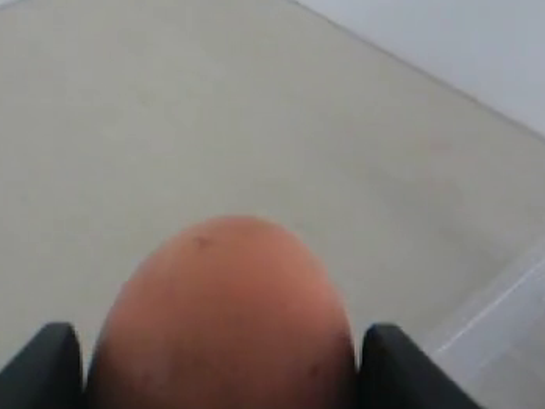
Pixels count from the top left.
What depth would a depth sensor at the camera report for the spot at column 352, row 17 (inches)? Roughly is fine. 26 in
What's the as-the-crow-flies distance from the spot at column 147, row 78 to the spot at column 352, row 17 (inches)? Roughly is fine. 7 in
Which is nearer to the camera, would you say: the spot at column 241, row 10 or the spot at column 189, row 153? the spot at column 189, row 153
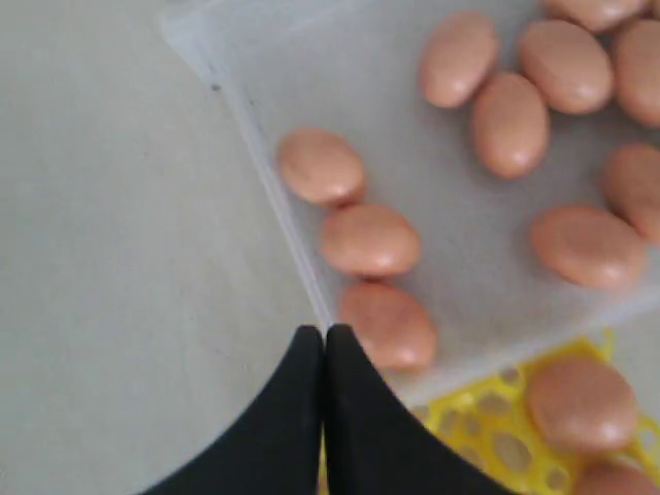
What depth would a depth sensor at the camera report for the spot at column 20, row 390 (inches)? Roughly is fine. 13 in
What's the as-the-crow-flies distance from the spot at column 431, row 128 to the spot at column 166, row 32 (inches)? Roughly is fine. 7 in
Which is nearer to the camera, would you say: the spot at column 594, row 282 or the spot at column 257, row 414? the spot at column 257, row 414
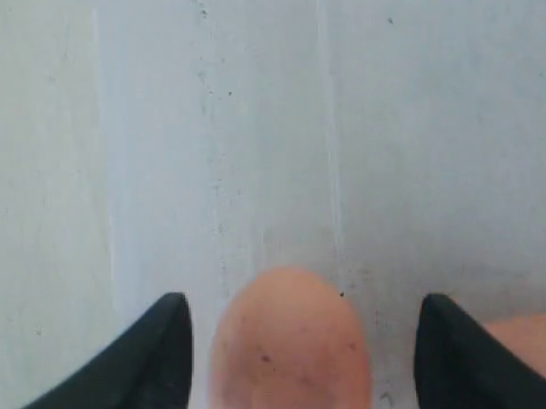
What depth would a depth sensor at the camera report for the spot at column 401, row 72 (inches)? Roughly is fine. 7 in
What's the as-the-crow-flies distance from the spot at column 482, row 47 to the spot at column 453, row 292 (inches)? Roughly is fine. 3 in
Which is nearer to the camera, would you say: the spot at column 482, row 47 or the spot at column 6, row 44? the spot at column 482, row 47
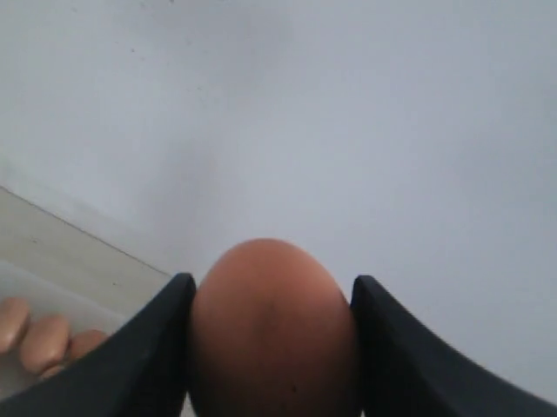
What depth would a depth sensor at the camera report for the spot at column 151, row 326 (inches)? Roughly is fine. 3 in
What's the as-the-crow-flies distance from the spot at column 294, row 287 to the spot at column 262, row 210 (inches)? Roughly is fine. 16 in
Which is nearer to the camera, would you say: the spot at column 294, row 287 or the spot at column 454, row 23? the spot at column 294, row 287
